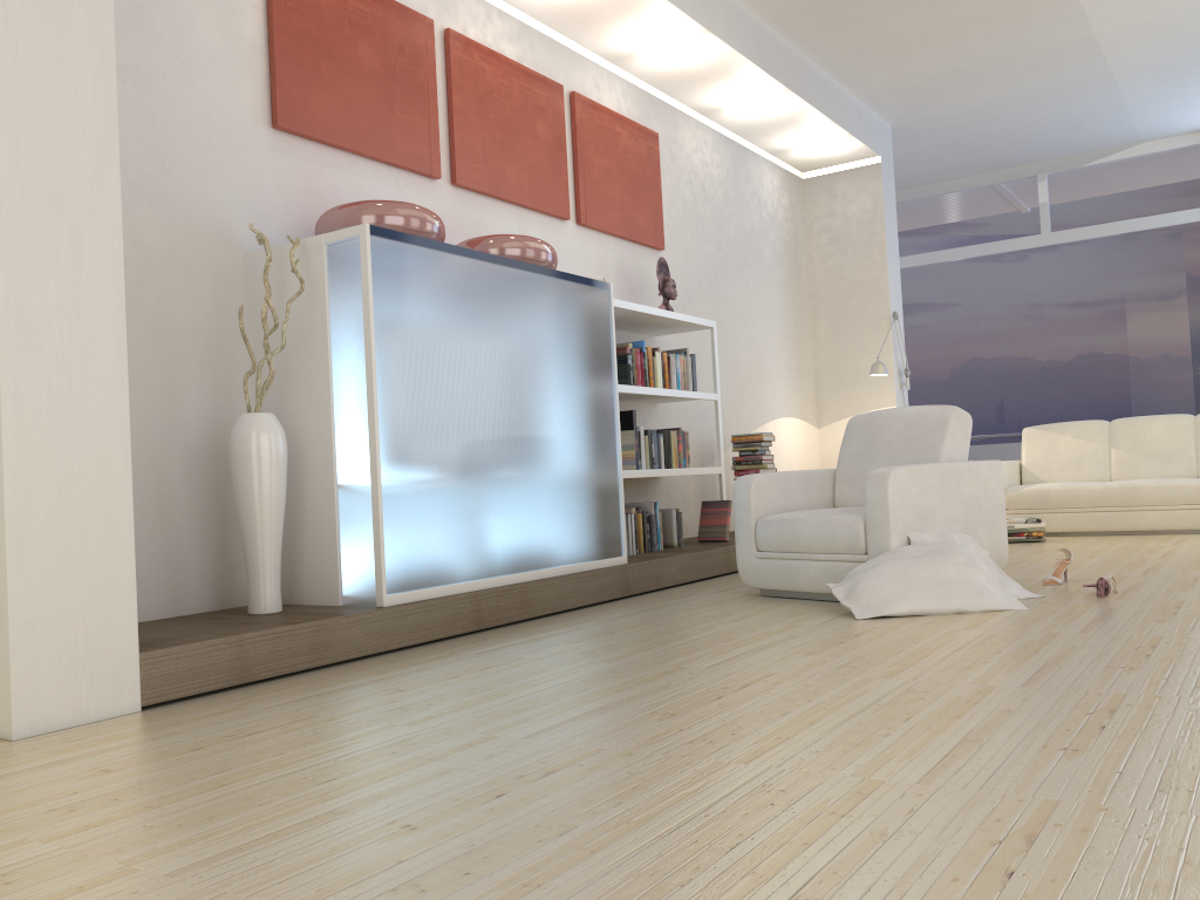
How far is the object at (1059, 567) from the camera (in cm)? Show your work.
Endpoints: (1066, 547), (1050, 585)
Actual size: about 18.9 cm
Apparent size = sqrt((1066 - 1050)^2 + (585 - 547)^2) = 41 px
Focal length: about 1040 px
Distance = focal length * actual size / apparent size = 1040 * 18.9 / 41 = 479.4 cm
